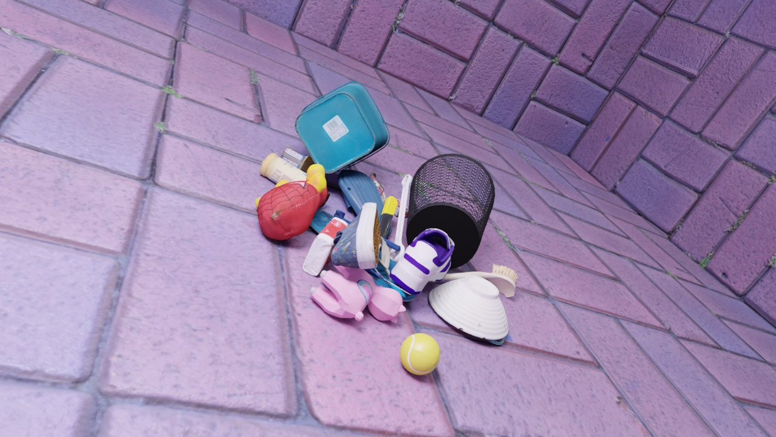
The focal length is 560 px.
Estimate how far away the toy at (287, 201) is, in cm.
108.0
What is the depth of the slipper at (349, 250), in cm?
113.0
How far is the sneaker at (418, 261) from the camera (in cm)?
110.5
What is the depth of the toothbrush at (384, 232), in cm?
120.3
